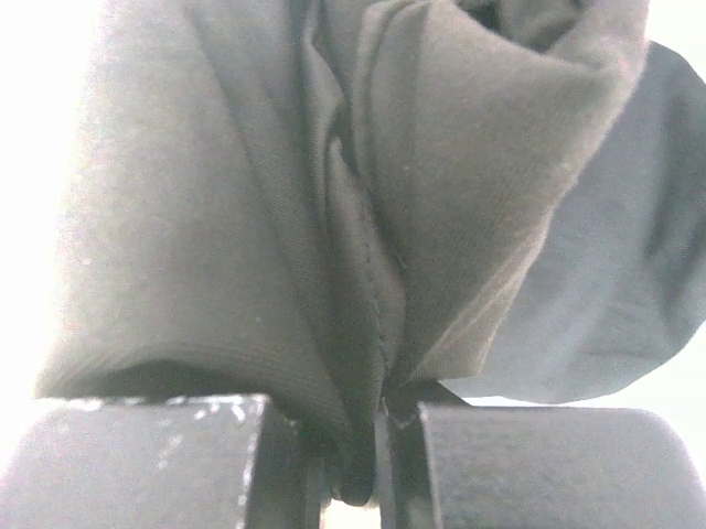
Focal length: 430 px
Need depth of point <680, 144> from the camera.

203 millimeters

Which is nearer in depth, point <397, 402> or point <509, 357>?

point <397, 402>

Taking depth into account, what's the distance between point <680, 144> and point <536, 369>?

132 millimeters

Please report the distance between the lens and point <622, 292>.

224 millimeters

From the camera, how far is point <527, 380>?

243 millimeters

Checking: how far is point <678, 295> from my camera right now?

220 millimeters

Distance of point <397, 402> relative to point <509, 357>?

179 millimeters

